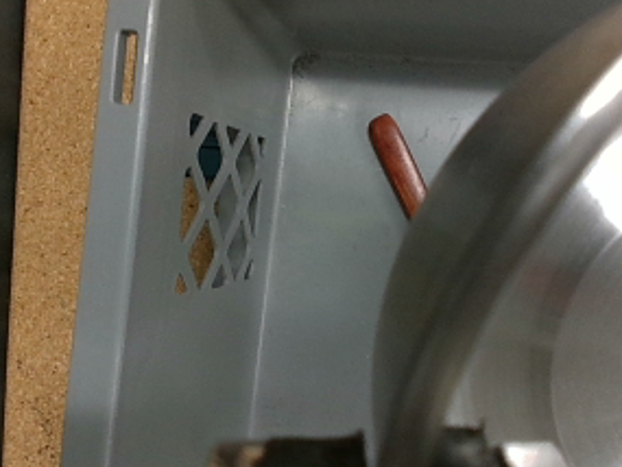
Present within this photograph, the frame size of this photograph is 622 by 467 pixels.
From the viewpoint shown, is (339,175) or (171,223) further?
(339,175)

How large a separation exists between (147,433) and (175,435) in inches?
0.98

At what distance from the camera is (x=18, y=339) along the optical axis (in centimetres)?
36.9

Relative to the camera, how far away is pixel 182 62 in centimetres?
20.0

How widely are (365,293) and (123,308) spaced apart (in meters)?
0.129

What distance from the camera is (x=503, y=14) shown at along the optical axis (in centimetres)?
23.2

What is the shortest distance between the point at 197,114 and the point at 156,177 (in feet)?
0.111

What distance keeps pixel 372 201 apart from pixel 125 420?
0.460 ft

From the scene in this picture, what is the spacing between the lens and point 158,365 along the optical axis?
0.211 metres

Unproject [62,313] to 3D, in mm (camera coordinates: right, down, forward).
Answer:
(-133, 43, 361)

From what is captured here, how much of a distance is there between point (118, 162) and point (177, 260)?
42mm

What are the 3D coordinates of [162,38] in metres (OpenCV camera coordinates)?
(-0.042, -0.055, 0.188)

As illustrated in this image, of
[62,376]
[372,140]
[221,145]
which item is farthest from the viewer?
[62,376]

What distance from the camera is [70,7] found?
34.9cm

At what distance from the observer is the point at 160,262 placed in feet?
0.662

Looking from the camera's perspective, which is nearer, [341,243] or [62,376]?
[341,243]

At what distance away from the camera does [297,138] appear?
29.5 cm

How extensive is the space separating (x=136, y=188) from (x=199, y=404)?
99 mm

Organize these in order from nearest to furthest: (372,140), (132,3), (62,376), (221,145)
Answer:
(132,3)
(221,145)
(372,140)
(62,376)

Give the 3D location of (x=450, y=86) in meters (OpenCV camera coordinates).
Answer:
(0.059, -0.062, 0.279)

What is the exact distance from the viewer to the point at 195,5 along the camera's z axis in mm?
205

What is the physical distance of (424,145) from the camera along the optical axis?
28.2 centimetres

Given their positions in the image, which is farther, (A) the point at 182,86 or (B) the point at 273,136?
(B) the point at 273,136
